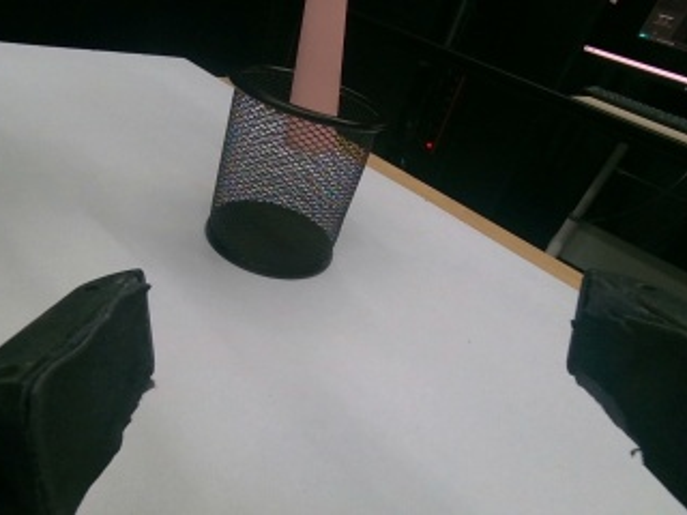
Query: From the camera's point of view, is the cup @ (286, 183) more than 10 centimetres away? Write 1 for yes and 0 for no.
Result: 1
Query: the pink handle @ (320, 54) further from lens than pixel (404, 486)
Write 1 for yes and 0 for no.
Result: 1
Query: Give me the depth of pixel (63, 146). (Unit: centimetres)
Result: 31.7 centimetres
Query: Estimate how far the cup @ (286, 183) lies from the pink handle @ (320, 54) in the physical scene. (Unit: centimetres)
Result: 6.6 centimetres
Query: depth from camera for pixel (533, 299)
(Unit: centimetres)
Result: 34.9 centimetres
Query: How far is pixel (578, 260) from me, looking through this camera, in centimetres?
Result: 157.3 centimetres
